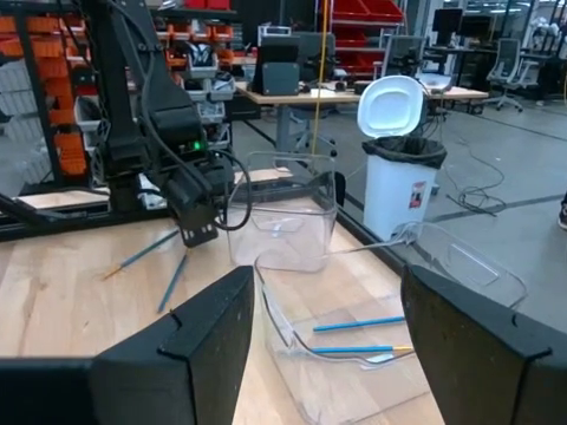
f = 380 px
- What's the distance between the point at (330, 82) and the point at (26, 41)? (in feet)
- 6.5 ft
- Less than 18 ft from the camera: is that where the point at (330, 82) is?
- yep
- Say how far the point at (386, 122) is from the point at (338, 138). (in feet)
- 6.2 ft
